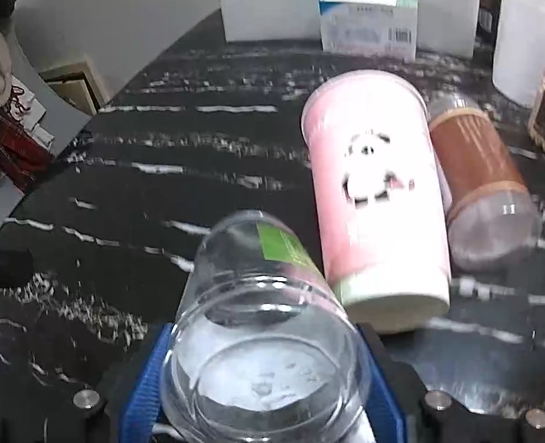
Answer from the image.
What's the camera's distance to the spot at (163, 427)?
17cm

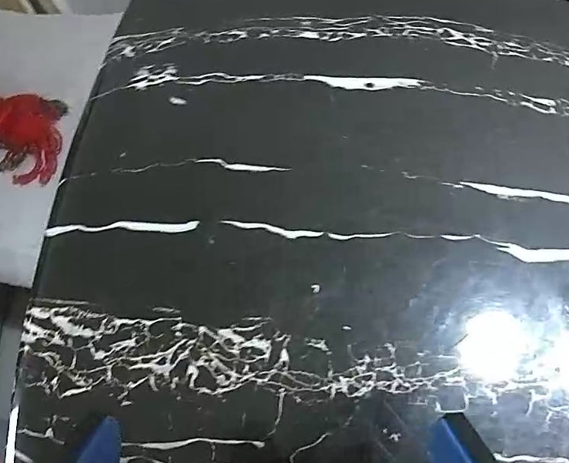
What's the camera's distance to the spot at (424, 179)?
21cm

